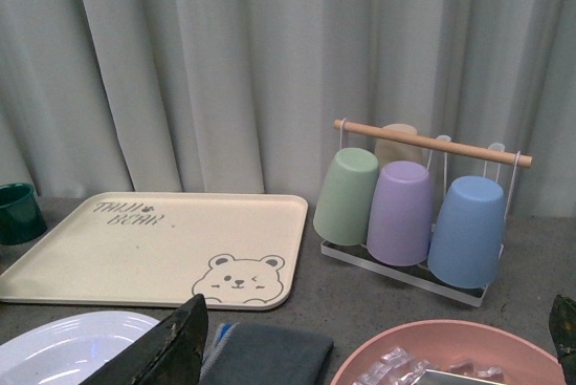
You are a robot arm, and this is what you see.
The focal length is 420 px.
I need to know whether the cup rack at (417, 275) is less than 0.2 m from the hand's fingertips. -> no
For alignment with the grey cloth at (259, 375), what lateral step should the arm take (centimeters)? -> left 8.2 cm
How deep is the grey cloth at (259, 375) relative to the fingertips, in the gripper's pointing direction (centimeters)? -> about 19.1 cm
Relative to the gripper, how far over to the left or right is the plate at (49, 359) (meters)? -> left 0.295 m
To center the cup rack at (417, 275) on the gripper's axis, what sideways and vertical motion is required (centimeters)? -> right 9.5 cm; down 26.7 cm
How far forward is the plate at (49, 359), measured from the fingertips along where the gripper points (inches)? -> about 8.2 in
